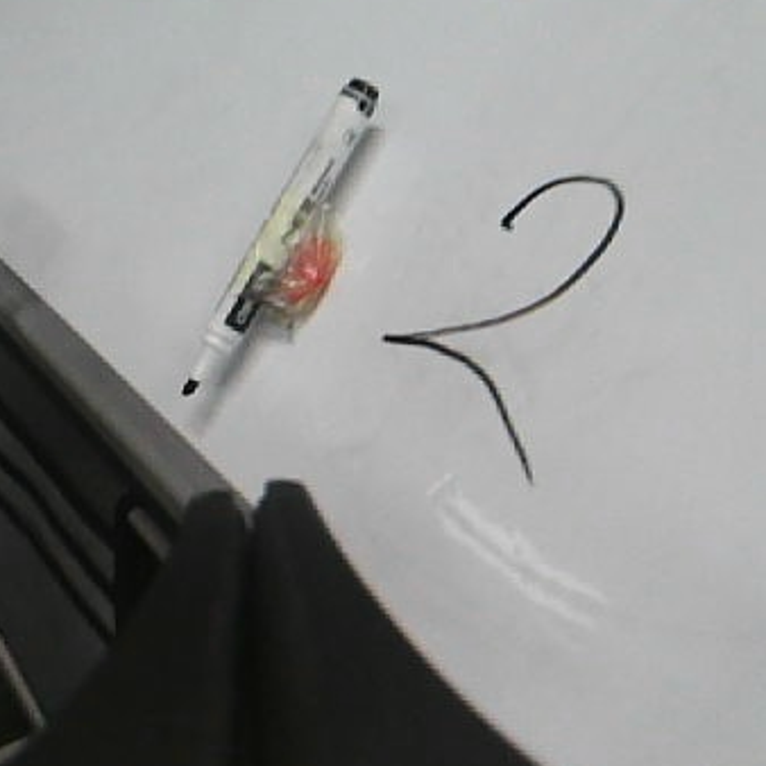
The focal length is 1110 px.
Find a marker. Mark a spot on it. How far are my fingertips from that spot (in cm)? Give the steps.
Where the fingertips would meet: at (260, 570), depth: about 11.7 cm
Marker: at (352, 109), depth: about 42.8 cm
Forward = object depth - fingertip depth = 42.8 - 11.7 = 31.1 cm
Right of the fingertips: about 3.7 cm
Down from the fingertips: about -9.3 cm
Distance = sqrt(forward^2 + right^2 + down^2) = sqrt(31.1^2 + 3.7^2 + (-9.3)^2) = 32.7 cm
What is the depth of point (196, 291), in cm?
48.2
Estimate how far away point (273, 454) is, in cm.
40.8
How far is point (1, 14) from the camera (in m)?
0.75
